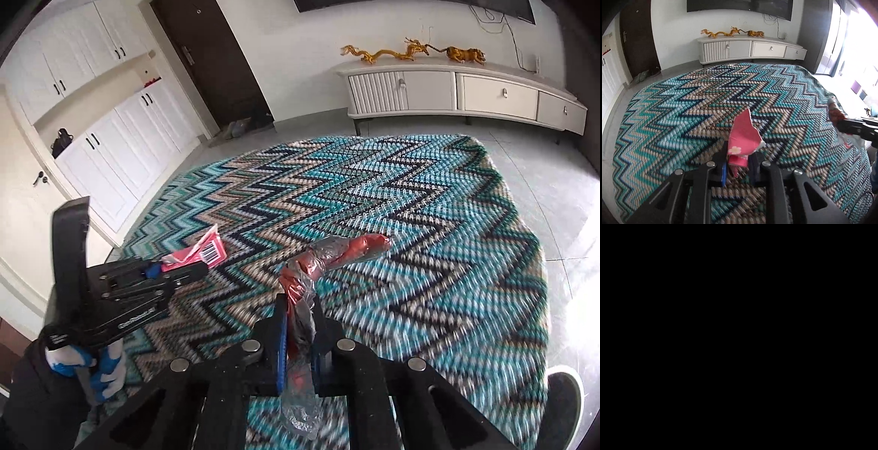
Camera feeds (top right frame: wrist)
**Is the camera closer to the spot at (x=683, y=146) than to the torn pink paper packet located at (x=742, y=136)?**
no

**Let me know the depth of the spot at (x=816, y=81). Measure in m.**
roughly 0.258m

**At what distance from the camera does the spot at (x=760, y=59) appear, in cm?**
roughly 146.5cm

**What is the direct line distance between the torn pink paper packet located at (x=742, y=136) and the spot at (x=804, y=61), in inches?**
roughly 88.6in

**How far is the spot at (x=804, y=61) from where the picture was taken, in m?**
roughly 1.583m

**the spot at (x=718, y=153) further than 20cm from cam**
no

